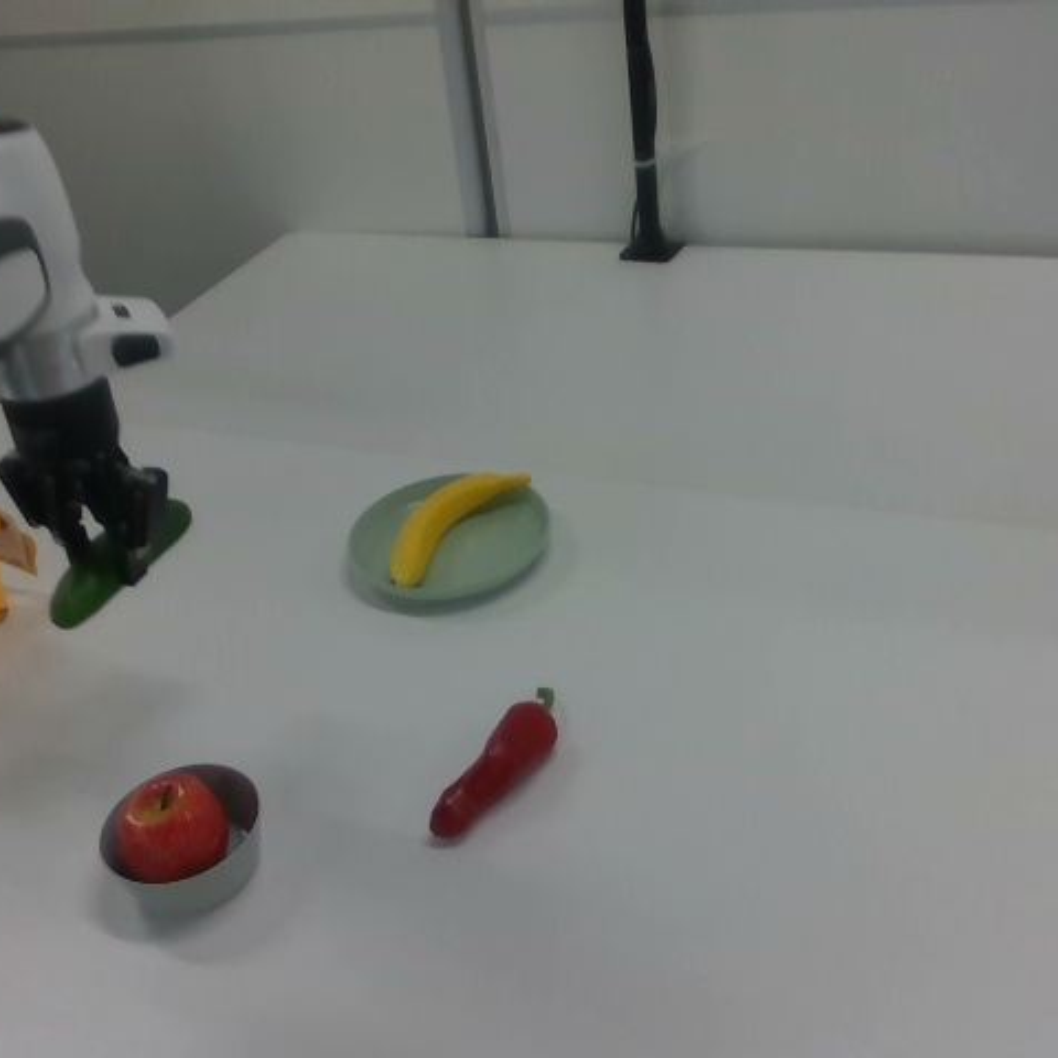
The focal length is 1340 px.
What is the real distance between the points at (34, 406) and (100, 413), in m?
0.04
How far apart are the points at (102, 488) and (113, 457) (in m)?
0.03
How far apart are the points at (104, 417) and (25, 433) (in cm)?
5.5
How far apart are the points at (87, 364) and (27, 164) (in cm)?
13.8
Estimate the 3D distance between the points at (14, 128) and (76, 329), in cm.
13.4
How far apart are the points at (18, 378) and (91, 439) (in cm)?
7.0
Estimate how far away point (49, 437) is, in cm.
92.9
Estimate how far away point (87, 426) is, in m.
0.94
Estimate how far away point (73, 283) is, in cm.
89.1
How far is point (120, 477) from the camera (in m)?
0.97
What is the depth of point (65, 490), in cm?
99.0
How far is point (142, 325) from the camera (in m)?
0.92
